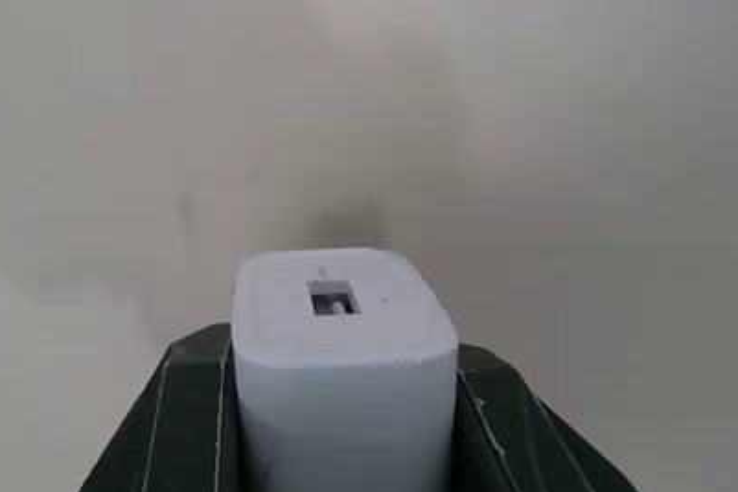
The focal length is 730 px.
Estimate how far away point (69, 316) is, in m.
0.122
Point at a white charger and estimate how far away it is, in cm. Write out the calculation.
Location: (345, 343)
Edges: (249, 478), (448, 472)
Size in pixels = √((448 − 249)² + (478 − 472)²) = 199 px
True size ≈ 2.0 cm
Depth = focal length × true size / size in pixels = 730 × 2.0 / 199 = 7.3 cm
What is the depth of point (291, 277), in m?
0.085
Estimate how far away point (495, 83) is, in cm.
10.8
